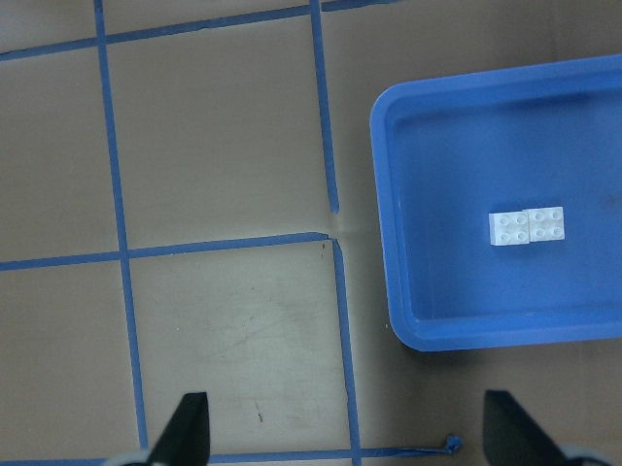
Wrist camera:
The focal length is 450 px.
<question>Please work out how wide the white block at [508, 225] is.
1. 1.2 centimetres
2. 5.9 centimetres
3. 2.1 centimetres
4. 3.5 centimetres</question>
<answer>4</answer>
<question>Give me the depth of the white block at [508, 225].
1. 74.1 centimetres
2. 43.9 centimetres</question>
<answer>2</answer>
